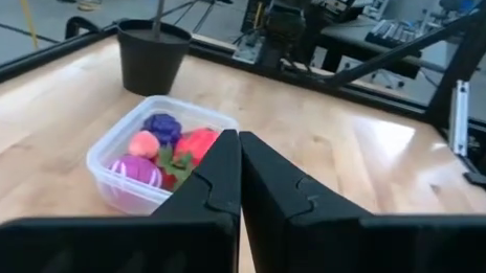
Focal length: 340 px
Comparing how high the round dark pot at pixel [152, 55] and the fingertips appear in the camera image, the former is higher.
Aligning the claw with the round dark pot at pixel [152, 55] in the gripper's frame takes 3.9 in left and 2.8 in down.
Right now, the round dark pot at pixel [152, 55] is 16.5 in from the gripper tips.
